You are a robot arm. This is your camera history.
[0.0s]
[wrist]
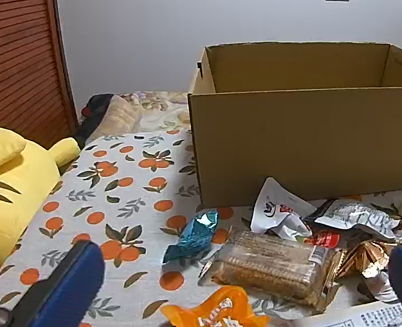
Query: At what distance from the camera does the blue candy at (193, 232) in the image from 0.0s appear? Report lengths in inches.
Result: about 11.5 in
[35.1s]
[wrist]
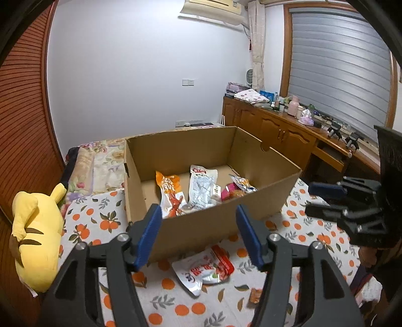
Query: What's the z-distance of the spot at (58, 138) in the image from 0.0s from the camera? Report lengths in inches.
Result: about 48.5 in
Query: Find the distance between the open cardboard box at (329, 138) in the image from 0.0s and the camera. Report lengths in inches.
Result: about 11.9 in
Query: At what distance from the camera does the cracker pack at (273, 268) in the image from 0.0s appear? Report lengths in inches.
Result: about 9.6 in
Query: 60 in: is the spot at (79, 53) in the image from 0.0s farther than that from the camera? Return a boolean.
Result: true
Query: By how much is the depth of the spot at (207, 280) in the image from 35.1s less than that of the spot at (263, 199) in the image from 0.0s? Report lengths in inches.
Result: 4.8 in
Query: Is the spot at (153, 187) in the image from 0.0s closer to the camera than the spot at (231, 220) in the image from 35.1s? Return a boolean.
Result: false
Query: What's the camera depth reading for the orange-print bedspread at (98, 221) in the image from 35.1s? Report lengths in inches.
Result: about 10.4 in
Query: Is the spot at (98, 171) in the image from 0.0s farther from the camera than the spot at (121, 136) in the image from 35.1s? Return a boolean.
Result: false
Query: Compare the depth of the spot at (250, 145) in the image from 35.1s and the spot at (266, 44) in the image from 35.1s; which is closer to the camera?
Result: the spot at (250, 145) in the image from 35.1s
